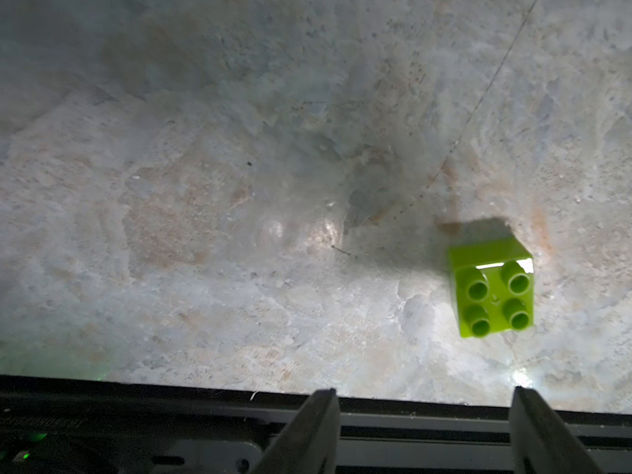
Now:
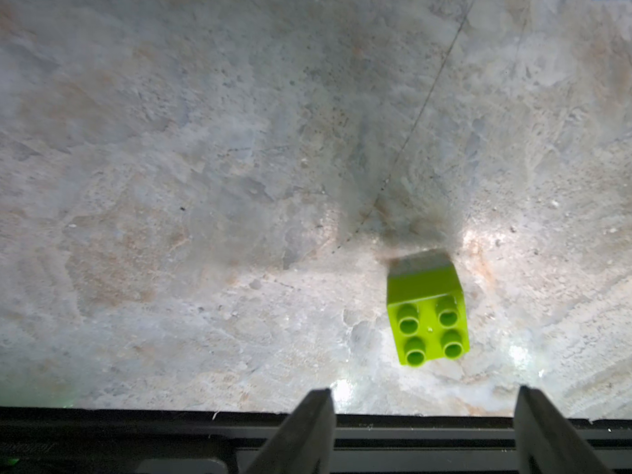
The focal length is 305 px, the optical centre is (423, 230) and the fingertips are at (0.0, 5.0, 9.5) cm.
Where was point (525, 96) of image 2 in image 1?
[601, 59]
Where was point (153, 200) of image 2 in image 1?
[221, 153]
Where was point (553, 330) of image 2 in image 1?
[609, 313]
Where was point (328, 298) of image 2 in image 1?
[384, 268]
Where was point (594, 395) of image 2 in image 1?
out of view
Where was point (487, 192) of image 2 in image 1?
[556, 158]
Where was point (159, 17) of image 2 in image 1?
out of view
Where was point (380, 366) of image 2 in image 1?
[429, 346]
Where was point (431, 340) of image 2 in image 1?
[495, 311]
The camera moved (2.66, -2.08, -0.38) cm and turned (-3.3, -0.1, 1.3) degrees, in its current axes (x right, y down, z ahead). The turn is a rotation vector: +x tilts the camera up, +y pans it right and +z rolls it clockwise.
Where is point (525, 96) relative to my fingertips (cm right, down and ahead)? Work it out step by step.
Match in image 1: (601, 59)
Lens distortion: small
With the camera's turn undone = (601, 59) rotated by (3.3, 0.1, -1.3) degrees = (604, 31)
Parallax in x = 604 - 525 = 79 px
Pixels from centre = 604 - 423 = 181 px
Depth = (focal length * move right - pixels from centre * move ahead) / parallax = (305 * 2.66 - 181 * (-0.38)) / 79 = (811.3 - (-68.78)) / 79 = 880.08 / 79 = 11.1 cm
Right of the camera ≈ 3.7 cm
Down from the camera ≈ -4.6 cm
From the fingertips = (right, down, depth) - fingertips = (3.7, -4.6, 11.1) - (0.0, 5.0, 9.5) = (3.7, -9.6, 1.6) cm
Between the fingers? no
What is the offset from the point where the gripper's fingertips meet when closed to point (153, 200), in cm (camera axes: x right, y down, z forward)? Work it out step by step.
Match in image 1: (221, 153)
Lens distortion: small
With the camera's turn undone = (221, 153) rotated by (3.3, 0.1, -1.3) degrees = (217, 139)
Parallax in x = 217 - 153 = 64 px
Pixels from centre = 217 - 423 = -206 px
Depth = (focal length * move right - pixels from centre * move ahead) / parallax = (305 * 2.66 - (-206) * (-0.38)) / 64 = (811.3 - 78.28) / 64 = 733.02 / 64 = 11.5 cm
Right of the camera = (x - centre x) * depth / focal length = (153 - 423) * 11.5 / 305 = -10.2 cm
Down from the camera = (y - centre y) * depth / focal length = (200 - 230) * 11.5 / 305 = -1.1 cm
From the fingertips = (right, down, depth) - fingertips = (-10.2, -1.1, 11.5) - (0.0, 5.0, 9.5) = (-10.2, -6.1, 2.0) cm
Between the fingers? no
